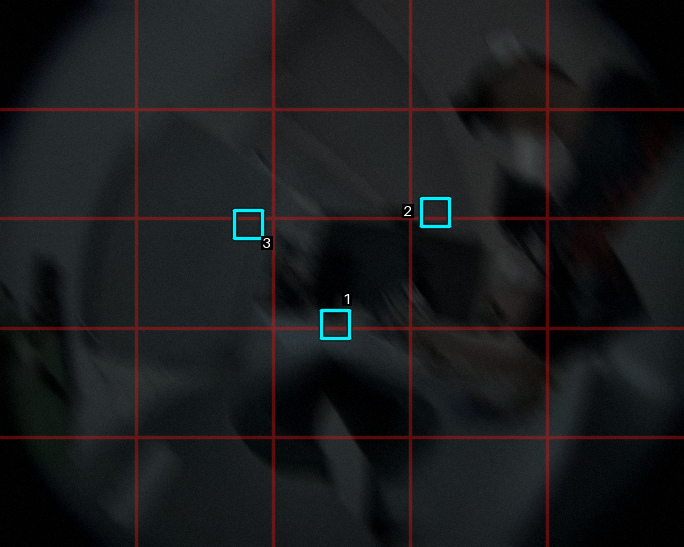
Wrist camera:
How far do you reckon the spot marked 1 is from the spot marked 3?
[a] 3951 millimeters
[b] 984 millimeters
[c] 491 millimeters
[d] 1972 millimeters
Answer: c
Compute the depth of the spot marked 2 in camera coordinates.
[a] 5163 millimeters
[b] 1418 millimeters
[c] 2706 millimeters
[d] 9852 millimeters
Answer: c
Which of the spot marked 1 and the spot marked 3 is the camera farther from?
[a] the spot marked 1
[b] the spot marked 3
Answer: a
